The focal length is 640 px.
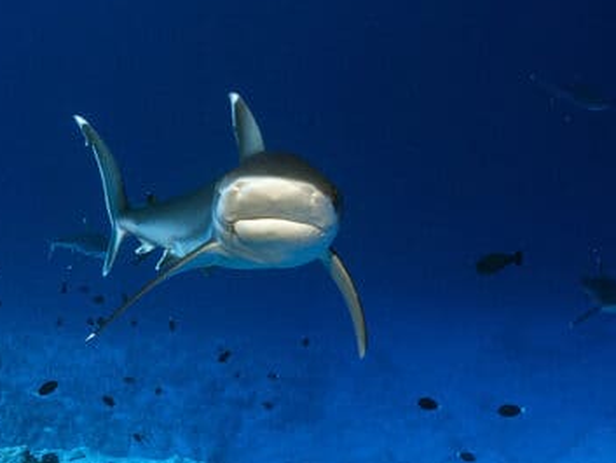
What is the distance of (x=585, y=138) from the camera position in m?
34.5

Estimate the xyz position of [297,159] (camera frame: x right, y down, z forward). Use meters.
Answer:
(-0.05, -0.38, 3.44)

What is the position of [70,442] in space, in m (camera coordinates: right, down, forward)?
(-6.24, 5.57, 17.76)

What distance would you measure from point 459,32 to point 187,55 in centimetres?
2242

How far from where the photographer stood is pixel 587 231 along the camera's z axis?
106ft

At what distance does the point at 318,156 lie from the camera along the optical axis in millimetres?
43873

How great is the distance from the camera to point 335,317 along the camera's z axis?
27.9 metres

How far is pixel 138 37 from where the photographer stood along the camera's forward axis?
55.2 metres

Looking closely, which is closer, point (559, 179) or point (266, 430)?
point (266, 430)

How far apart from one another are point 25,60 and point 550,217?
164ft

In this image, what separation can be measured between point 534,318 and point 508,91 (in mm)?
18360

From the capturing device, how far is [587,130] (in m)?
34.5

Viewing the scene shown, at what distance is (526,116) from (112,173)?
35499 mm

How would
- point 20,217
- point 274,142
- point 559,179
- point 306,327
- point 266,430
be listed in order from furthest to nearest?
1. point 20,217
2. point 274,142
3. point 559,179
4. point 306,327
5. point 266,430

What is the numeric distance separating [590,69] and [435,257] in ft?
48.7

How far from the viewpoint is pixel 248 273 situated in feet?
111

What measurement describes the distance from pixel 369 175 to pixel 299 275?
11.9 meters

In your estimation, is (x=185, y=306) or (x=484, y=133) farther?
(x=484, y=133)

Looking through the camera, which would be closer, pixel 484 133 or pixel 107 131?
pixel 484 133

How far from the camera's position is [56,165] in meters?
57.4

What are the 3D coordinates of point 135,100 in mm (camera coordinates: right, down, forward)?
(-14367, -10977, 54783)

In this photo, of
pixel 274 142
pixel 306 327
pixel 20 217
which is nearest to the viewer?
pixel 306 327

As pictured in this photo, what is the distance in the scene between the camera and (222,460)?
17.6 metres
